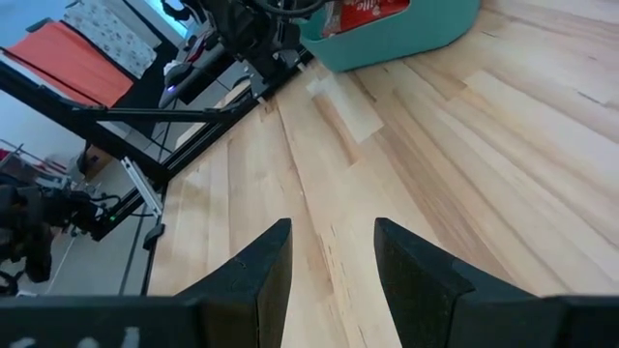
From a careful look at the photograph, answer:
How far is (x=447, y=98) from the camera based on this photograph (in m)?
0.351

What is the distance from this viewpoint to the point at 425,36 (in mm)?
390

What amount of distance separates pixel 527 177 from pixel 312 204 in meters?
0.223

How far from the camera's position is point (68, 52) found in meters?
3.837

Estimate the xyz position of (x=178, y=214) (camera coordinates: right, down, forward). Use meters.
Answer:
(-0.249, 0.074, 0.606)

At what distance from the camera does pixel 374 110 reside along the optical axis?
0.418 meters

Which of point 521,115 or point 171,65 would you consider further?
point 171,65

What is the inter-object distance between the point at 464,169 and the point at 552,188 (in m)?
0.069

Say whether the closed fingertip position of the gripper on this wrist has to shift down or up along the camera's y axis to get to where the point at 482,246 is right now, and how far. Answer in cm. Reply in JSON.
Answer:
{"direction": "down", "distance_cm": 3.7}

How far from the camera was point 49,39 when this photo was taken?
3.756m

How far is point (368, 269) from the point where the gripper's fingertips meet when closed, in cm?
20.3

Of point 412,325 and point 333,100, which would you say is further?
point 333,100

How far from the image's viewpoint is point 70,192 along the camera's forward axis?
0.752 metres

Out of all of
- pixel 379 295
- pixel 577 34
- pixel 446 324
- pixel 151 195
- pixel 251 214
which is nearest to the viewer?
pixel 446 324

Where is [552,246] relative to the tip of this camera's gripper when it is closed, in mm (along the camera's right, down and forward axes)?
(161, 30, 107)

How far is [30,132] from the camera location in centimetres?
357.2

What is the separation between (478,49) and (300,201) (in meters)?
0.280

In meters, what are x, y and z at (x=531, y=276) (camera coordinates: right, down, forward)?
(0.154, 0.070, 0.214)

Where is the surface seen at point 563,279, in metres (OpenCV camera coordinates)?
(0.167, 0.068, 0.202)

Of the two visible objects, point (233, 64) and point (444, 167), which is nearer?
point (444, 167)

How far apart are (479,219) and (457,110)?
132 mm

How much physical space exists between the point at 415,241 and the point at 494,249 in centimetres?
19.5

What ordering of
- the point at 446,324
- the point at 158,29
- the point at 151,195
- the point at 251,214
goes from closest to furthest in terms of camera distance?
the point at 446,324 < the point at 251,214 < the point at 151,195 < the point at 158,29

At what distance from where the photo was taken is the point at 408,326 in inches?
3.07

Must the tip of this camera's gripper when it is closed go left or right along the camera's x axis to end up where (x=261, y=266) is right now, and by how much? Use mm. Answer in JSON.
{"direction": "left", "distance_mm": 21}

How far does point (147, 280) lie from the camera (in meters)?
0.540

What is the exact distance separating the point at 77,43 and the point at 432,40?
4.941 meters
